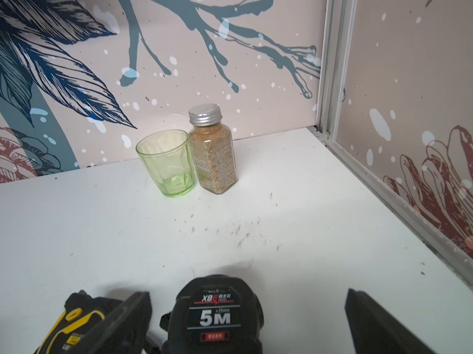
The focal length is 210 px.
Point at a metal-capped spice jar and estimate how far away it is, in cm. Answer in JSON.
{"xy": [210, 135], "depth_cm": 27.2}
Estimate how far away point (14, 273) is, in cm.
24.5
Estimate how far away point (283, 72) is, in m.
0.471
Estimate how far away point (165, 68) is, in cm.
42.3
